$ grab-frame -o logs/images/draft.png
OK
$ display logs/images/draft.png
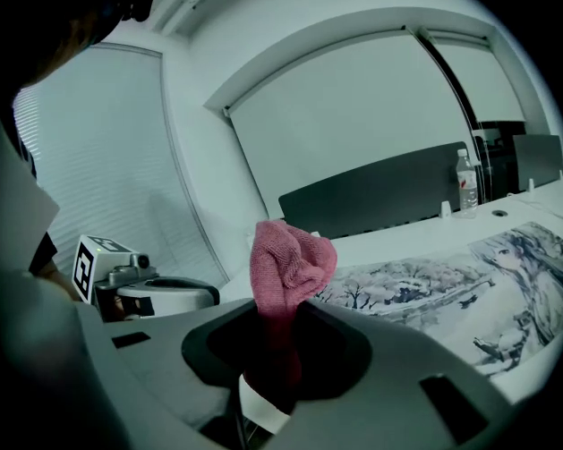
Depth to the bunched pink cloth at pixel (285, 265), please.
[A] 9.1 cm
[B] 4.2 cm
[A]

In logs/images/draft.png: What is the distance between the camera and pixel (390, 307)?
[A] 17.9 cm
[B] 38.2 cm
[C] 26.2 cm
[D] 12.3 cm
[A]

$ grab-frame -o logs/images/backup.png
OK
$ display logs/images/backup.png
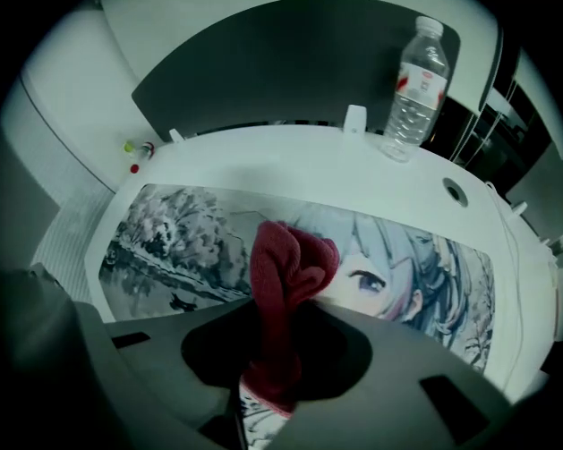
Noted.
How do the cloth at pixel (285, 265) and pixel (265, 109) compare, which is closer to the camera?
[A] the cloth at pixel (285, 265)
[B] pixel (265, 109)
[A]

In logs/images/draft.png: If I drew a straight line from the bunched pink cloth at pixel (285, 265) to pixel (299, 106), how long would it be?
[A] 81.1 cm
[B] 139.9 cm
[A]

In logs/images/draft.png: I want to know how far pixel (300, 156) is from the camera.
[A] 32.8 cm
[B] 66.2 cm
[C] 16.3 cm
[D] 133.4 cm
[B]

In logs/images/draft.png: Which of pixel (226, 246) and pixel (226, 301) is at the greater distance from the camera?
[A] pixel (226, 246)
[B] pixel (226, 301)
[A]

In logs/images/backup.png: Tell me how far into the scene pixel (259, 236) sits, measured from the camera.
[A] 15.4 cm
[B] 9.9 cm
[B]

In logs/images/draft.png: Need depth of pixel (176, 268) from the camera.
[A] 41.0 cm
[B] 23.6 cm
[A]

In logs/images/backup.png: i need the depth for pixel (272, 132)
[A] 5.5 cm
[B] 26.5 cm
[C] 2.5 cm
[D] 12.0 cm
[B]

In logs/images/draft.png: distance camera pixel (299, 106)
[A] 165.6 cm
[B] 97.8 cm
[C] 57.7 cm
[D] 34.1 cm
[C]

